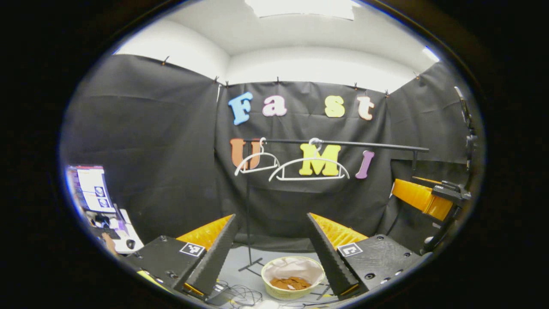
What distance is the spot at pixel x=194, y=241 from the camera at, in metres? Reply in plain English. From where the picture was taken, the spot at pixel x=194, y=241 is about 0.080 metres away.
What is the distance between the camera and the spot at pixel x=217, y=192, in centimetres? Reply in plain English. The spot at pixel x=217, y=192 is at a depth of 126.2 centimetres.
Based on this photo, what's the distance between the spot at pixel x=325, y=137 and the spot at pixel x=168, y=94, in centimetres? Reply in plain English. The Euclidean distance from the spot at pixel x=325, y=137 to the spot at pixel x=168, y=94 measures 130.8 centimetres.
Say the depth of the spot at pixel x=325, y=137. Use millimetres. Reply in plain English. The spot at pixel x=325, y=137 has a depth from the camera of 1056 millimetres.
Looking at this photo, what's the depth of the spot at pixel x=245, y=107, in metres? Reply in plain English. The spot at pixel x=245, y=107 appears at a camera distance of 1.189 metres.
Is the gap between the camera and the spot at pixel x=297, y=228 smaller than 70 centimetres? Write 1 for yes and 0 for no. 0
